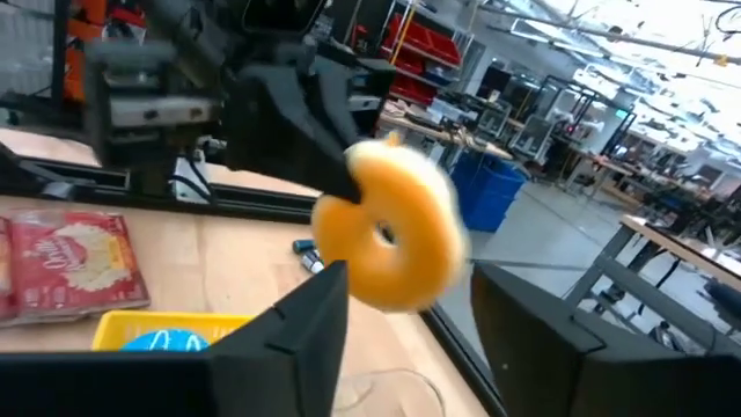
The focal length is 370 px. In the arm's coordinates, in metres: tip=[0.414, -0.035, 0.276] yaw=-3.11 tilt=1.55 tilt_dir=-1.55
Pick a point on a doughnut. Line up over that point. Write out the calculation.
Doughnut: pixel (402, 271)
Where the gripper would land: below the image
Error right in the image ≈ 0.017 m
Error up in the image ≈ 0.061 m
Image right, in the arm's axes = (cos(yaw), sin(yaw)) = (cos(-3.11), sin(-3.11)) = (-1.000, -0.032)
Image up, in the arm's axes = (-sin(yaw), cos(yaw)) = (0.032, -1.000)
Move = error right × image right + error up × image up = 0.017 × (-1.000, -0.032) + 0.061 × (0.032, -1.000) = (-0.015, -0.062) m
New position = tip + move = (0.414, -0.035) + (-0.015, -0.062) = (0.399, -0.097) m
Distance to move = √((-0.015)² + (-0.062)²) = 0.064 m
Already lined up (within 0.02 m)? 0.064 ≥ 0.02, so no
